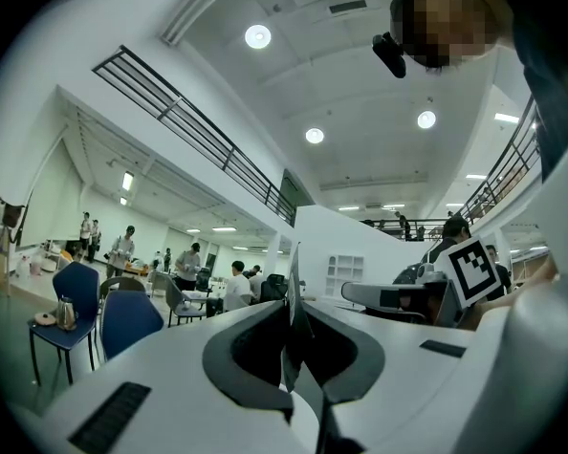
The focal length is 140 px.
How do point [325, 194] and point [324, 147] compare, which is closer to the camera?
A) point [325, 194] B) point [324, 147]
B
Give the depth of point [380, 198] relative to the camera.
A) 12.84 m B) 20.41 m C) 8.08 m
C
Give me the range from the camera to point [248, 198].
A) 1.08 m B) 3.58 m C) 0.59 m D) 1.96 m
B
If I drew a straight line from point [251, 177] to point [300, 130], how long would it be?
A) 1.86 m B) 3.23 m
B
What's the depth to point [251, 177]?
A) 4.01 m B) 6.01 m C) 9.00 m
A
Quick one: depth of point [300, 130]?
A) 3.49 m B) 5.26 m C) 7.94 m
B
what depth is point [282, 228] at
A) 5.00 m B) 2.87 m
A
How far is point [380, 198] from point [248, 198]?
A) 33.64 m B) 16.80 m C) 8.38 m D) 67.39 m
C
